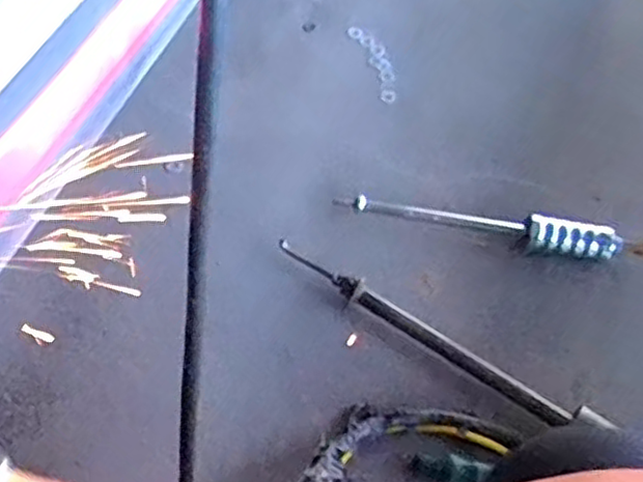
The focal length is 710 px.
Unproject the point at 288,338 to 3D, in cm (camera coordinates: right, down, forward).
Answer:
(-4.0, 11.6, 84.1)

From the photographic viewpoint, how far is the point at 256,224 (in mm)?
893

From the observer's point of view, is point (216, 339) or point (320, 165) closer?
point (216, 339)

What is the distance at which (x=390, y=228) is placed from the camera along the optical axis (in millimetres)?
938

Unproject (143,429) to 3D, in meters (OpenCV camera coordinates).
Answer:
(-0.198, 0.212, 0.763)

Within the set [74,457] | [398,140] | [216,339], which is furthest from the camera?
[398,140]

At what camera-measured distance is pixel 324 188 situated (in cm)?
96.6

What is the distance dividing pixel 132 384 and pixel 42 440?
117 millimetres

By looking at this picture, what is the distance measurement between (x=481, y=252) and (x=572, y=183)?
850 mm

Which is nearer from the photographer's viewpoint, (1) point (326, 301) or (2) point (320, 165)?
(1) point (326, 301)

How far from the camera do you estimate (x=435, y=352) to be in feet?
2.763

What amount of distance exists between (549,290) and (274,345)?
0.359m

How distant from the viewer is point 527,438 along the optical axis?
0.784 m

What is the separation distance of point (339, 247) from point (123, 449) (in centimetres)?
36.4

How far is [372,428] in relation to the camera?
762mm

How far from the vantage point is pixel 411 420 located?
30.63 inches

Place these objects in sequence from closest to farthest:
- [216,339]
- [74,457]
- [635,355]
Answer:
[74,457], [216,339], [635,355]

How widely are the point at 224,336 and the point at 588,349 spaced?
443 mm

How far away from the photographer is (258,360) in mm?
822

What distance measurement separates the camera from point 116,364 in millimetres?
777

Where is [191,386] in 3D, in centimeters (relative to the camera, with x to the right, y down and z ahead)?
(-11.9, 13.4, 63.6)

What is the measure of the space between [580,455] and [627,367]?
0.182m

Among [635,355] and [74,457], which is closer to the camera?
[74,457]
